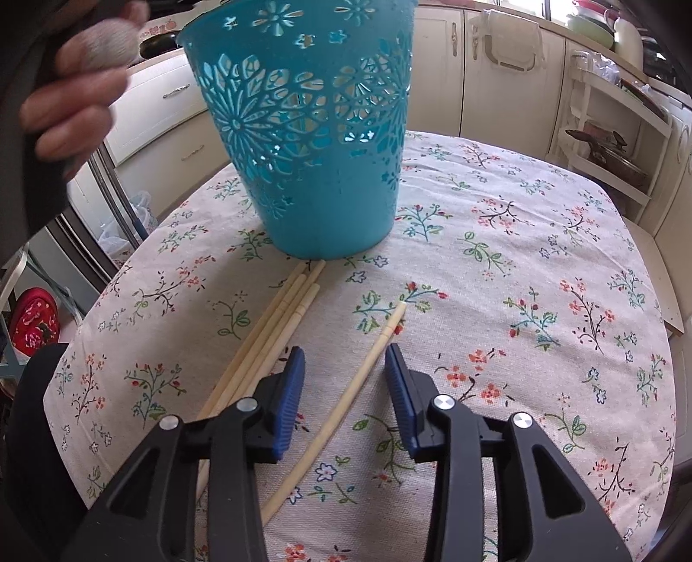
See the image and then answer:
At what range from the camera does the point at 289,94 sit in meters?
0.084

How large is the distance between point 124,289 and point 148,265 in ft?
0.107

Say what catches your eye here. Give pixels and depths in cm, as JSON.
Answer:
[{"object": "teal perforated basket", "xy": [312, 144], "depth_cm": 10.6}, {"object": "single chopstick", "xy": [347, 398], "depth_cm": 11.6}, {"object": "floral tablecloth", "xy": [541, 269], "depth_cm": 15.0}]

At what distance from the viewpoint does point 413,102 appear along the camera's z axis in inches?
32.58

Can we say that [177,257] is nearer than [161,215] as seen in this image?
Yes

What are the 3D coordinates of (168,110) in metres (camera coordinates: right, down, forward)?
(-0.752, -0.755, 0.735)

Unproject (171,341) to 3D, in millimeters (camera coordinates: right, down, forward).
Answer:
(-113, 33, 143)

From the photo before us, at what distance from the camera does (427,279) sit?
0.511ft

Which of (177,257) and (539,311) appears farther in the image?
(177,257)

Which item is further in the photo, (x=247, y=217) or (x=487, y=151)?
(x=487, y=151)

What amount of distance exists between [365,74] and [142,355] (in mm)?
204

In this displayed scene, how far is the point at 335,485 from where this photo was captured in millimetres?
90

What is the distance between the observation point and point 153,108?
66.3 cm

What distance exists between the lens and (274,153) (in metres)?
0.109

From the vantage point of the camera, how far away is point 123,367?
0.130 meters

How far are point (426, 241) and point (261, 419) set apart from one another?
0.151m

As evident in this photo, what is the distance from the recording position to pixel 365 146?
0.116m

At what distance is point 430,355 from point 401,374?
1.52 inches
